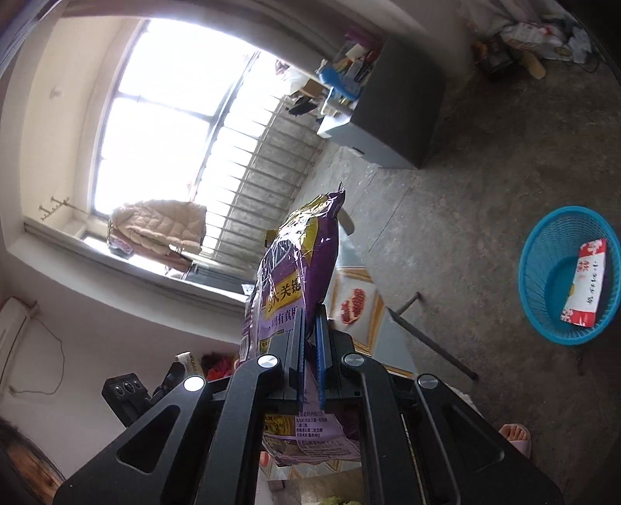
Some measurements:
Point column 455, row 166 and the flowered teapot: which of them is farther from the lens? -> This image doesn't seem to have a flowered teapot in it.
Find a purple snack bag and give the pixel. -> column 307, row 256
